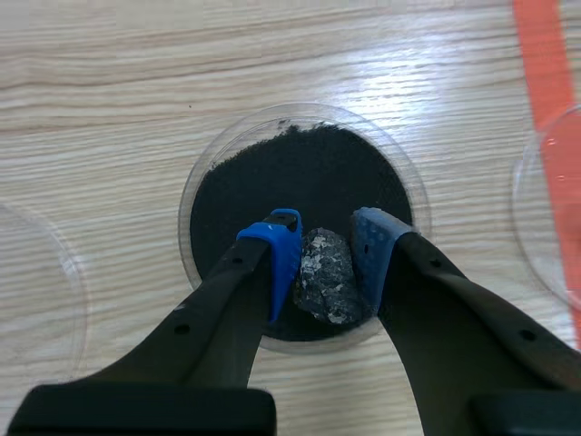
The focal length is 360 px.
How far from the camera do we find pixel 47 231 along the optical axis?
0.14 metres

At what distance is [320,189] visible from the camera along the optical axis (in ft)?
0.46

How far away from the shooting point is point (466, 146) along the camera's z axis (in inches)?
5.84

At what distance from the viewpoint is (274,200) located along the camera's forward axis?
140 millimetres

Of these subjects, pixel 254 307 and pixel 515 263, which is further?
pixel 515 263

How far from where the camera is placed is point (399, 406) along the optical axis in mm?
136

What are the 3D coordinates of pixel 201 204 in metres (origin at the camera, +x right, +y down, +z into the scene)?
(-0.036, -0.008, 0.139)

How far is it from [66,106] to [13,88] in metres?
0.02

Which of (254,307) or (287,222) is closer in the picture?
(254,307)

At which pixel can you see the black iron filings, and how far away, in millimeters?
(300, 172), 142 millimeters

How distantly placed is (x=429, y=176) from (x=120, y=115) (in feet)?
0.42

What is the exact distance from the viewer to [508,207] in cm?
14.6

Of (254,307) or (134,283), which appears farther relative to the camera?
(134,283)

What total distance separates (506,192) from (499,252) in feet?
0.08

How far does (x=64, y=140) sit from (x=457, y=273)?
0.15 meters

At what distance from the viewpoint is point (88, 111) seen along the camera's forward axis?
14.4 cm

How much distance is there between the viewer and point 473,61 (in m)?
0.15

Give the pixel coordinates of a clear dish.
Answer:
(192, 185)

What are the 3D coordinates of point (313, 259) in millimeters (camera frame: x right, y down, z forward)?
(8, 14, 149)
